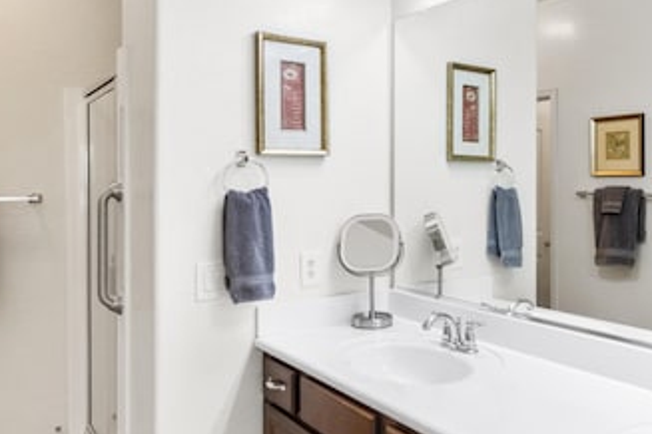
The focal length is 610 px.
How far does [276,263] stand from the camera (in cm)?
208

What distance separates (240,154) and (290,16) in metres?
0.50

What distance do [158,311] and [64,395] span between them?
5.33 ft

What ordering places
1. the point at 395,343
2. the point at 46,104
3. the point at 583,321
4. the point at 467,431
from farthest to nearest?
1. the point at 46,104
2. the point at 395,343
3. the point at 583,321
4. the point at 467,431

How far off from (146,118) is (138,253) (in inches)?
16.9

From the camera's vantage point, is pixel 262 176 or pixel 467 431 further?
pixel 262 176

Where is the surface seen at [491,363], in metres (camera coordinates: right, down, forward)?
(0.45, 0.40, 1.63)

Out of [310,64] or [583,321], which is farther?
[310,64]

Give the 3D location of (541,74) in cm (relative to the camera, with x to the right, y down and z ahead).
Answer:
(61, -41, 165)

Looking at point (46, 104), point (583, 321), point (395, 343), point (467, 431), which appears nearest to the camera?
point (467, 431)

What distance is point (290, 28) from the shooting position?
207 centimetres

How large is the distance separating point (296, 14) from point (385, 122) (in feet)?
1.62

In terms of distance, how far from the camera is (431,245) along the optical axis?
7.09 feet

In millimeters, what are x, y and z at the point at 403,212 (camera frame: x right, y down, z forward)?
(291, -20, 2228)

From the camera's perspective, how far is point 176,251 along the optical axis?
1.93 metres

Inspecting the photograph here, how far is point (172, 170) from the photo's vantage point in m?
1.91

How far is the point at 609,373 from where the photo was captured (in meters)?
1.43

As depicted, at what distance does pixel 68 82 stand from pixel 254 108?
1.54m

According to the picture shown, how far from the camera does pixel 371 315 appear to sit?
83.0 inches

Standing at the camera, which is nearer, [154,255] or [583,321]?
[583,321]

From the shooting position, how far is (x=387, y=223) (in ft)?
7.21

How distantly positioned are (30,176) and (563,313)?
2.52 metres

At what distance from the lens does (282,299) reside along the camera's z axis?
2108 millimetres
